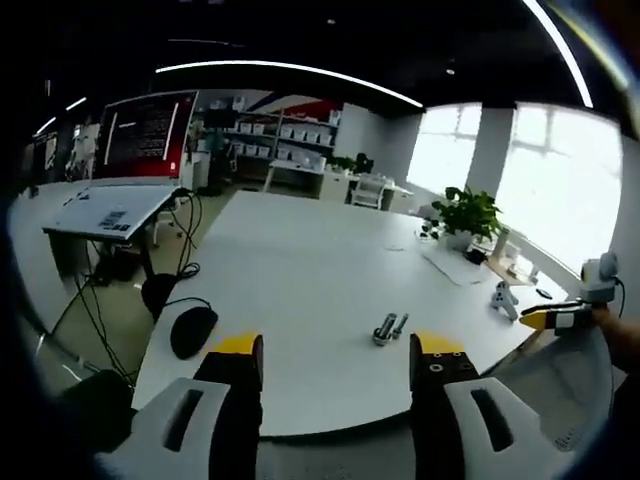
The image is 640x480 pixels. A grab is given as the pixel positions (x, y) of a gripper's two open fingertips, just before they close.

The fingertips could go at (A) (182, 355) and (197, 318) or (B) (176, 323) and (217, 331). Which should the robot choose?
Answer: B

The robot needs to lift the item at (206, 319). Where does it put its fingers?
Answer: [[166, 344], [212, 344]]

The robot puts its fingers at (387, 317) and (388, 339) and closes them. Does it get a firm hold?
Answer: Yes

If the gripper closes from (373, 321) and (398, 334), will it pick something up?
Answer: Yes

